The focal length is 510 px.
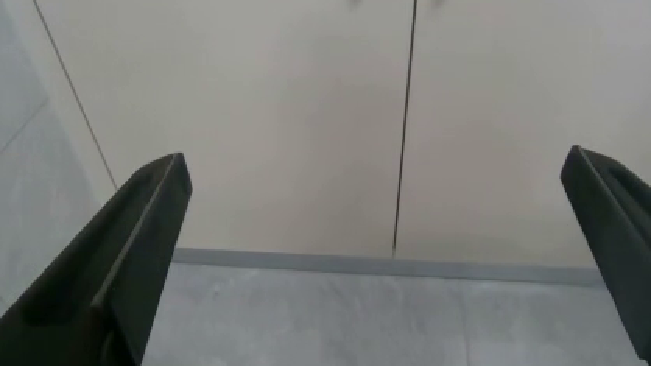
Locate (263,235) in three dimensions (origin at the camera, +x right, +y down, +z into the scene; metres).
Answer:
(-0.089, 0.077, 0.743)

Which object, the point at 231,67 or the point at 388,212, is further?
the point at 388,212

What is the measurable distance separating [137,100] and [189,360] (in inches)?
15.65

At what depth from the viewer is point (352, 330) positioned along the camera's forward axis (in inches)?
31.20

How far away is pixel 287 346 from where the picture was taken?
0.774m

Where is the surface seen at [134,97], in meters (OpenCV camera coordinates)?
(-0.214, -0.096, 0.581)

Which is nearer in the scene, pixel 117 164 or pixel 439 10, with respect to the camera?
pixel 439 10

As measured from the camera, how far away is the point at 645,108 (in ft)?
1.786

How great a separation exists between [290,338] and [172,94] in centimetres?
41.5

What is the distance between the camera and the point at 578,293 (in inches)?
32.93

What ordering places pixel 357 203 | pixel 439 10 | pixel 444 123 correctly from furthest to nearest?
pixel 357 203
pixel 444 123
pixel 439 10

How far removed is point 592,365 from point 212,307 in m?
0.592

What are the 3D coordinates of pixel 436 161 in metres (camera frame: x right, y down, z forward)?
(0.135, -0.026, 0.618)

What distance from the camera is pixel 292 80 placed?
54.9cm

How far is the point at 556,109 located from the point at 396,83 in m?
0.181

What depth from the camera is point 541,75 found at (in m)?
0.525

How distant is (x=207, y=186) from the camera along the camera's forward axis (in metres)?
0.677

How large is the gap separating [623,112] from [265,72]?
0.394 meters

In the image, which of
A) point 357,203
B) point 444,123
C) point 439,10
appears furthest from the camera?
point 357,203

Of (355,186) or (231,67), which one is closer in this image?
(231,67)

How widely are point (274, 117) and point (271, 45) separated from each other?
91 mm

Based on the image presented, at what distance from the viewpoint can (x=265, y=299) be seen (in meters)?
0.830

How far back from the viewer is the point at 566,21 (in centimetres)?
48.3
